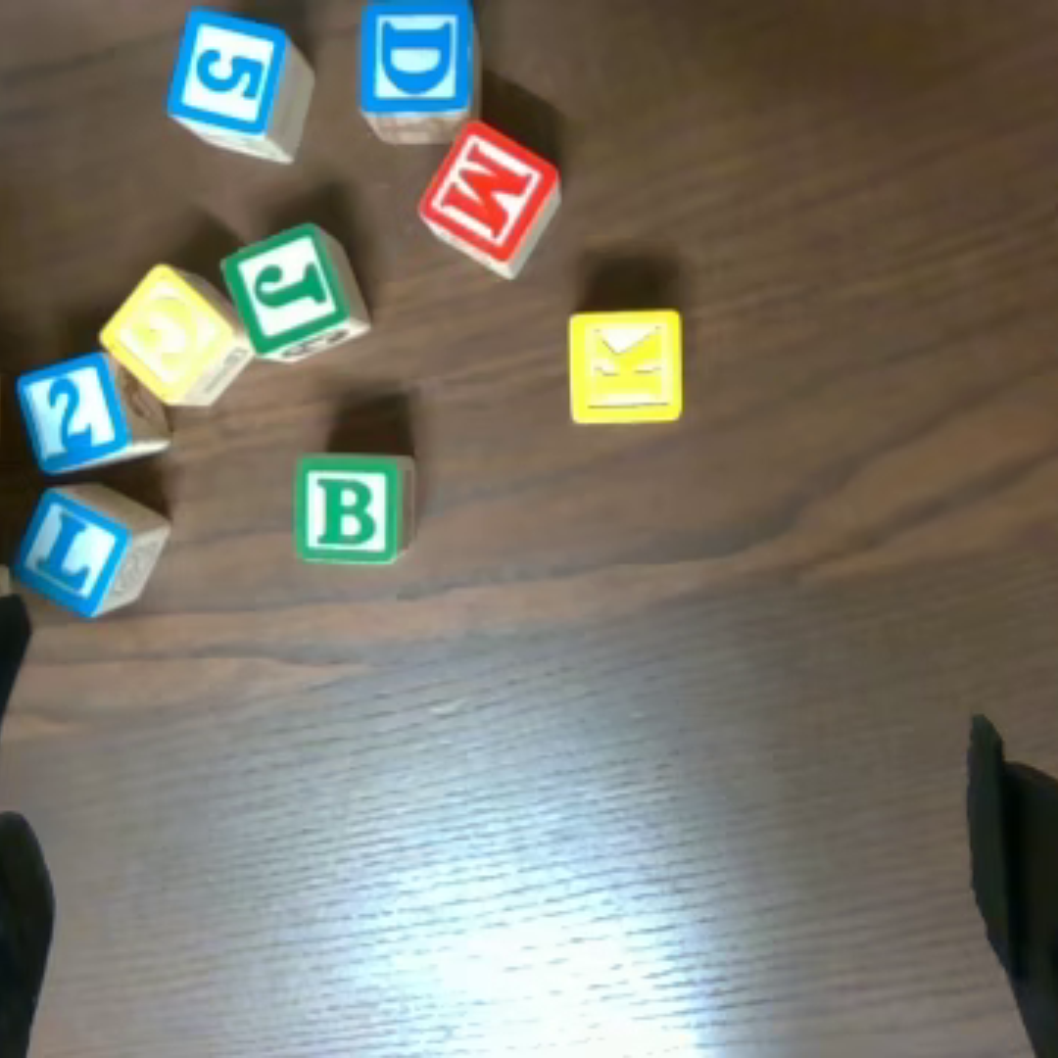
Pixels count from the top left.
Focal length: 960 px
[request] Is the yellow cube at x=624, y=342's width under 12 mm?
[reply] no
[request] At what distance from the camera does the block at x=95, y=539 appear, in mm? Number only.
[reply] 285
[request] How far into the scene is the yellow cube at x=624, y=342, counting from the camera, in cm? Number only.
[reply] 26.4
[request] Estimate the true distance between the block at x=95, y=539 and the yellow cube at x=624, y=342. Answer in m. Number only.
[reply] 0.166
